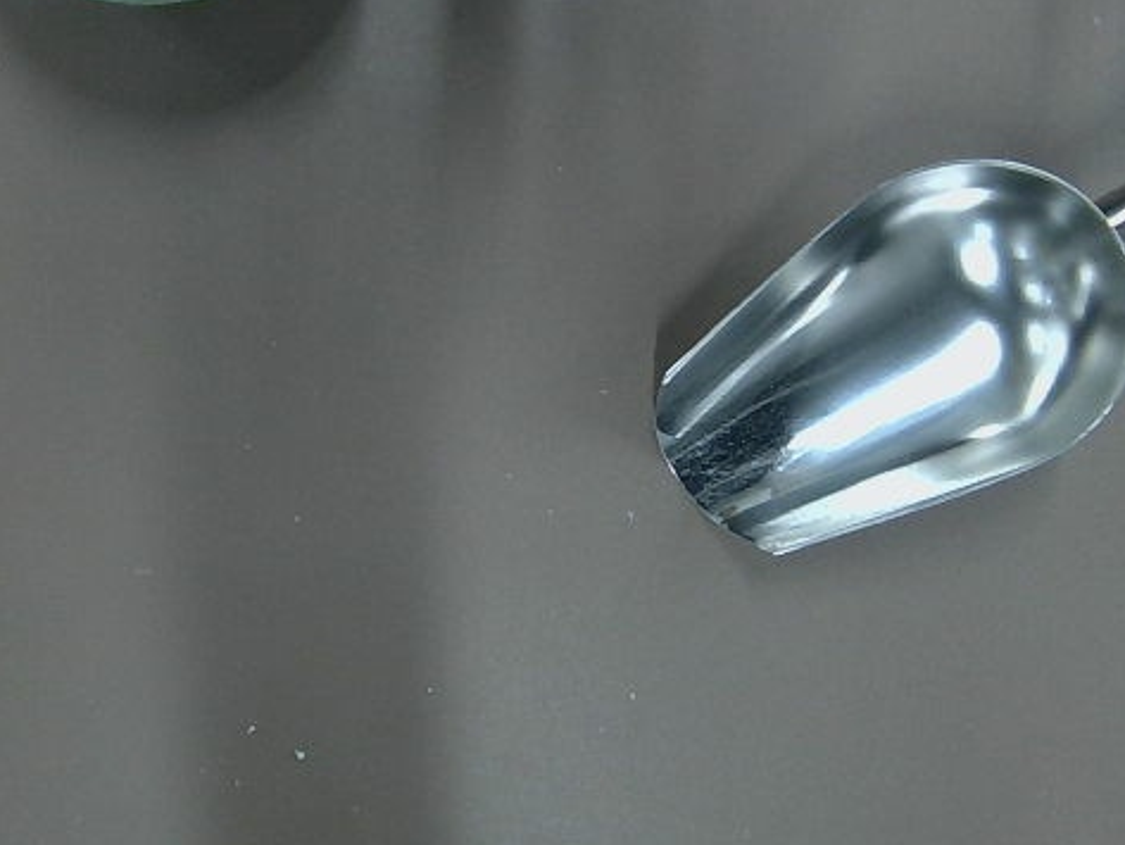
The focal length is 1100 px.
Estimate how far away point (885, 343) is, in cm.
35.0
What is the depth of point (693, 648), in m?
0.38
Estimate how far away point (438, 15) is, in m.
0.37
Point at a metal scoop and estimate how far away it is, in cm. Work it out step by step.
Pixel: (947, 336)
Edge pixels: (911, 175), (1024, 468)
Size in pixels = √((1024 − 911)² + (468 − 175)²) = 314 px
Real size ≈ 9.7 cm
Depth = focal length × real size / size in pixels = 1100 × 9.7 / 314 = 34.0 cm
